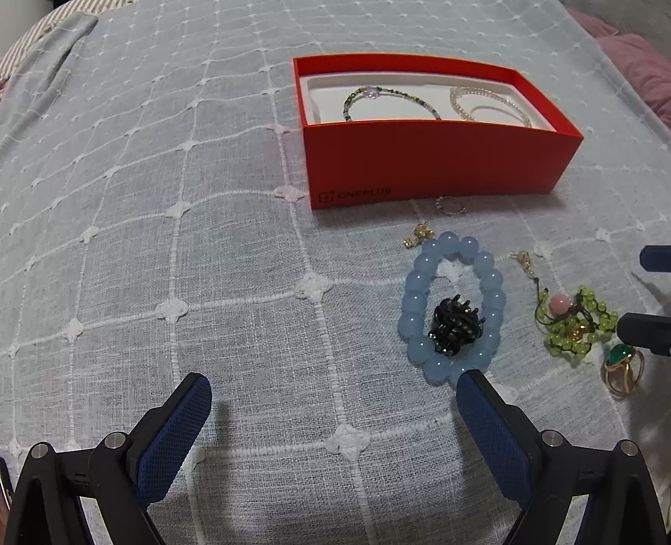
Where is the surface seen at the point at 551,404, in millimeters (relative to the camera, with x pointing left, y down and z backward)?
(-105, 60, -112)

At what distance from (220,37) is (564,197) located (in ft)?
1.832

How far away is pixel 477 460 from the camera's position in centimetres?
10.3

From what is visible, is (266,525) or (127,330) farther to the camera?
(127,330)

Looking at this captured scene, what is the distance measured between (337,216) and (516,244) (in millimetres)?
109

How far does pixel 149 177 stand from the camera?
18.8 cm

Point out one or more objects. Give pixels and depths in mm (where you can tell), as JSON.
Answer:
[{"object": "thin silver ring", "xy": [451, 206]}, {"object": "green stone", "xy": [620, 354]}, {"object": "chunky pale-blue bead bracelet", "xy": [453, 310]}, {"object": "open red cardboard box", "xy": [436, 167], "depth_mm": 155}, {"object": "tiny gold charm", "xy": [417, 234], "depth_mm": 162}, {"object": "dark green beaded bracelet", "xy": [389, 98]}]

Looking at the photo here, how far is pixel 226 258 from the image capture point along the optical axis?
15.3 centimetres

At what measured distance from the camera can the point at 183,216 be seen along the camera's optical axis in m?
0.168

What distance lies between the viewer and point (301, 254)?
15.4 cm

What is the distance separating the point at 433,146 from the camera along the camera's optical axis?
0.142 metres

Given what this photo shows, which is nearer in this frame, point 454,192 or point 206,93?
point 454,192

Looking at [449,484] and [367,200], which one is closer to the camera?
[449,484]

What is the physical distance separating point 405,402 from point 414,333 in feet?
0.100

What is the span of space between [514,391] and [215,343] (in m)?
0.141

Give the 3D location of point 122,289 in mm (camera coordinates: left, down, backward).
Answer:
(121, 4, -143)

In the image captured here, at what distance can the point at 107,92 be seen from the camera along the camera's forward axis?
310 millimetres

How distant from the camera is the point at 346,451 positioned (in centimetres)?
10.9
